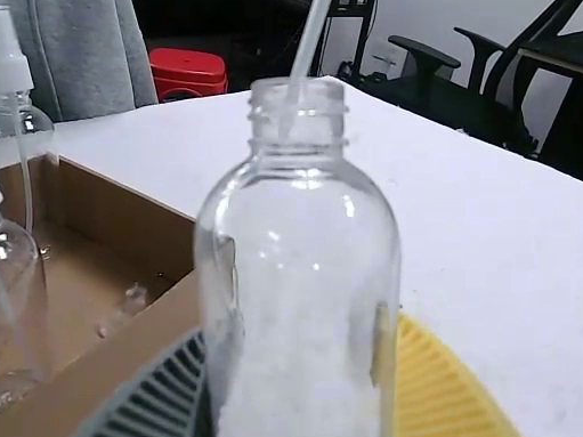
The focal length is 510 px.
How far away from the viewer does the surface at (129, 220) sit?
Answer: 0.31 m
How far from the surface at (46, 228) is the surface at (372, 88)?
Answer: 1.24 m
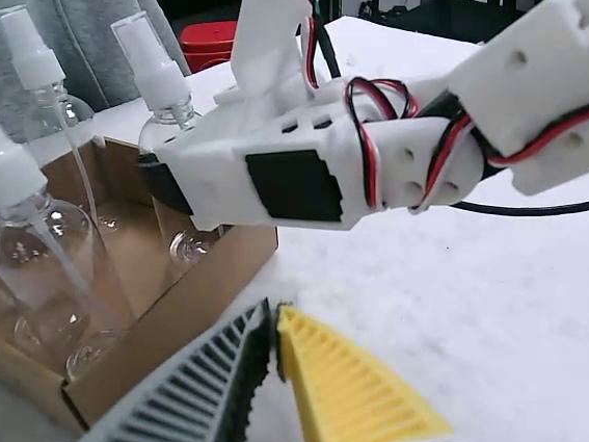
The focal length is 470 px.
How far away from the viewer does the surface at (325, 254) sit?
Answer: 0.30 m
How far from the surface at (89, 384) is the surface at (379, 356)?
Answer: 0.14 m
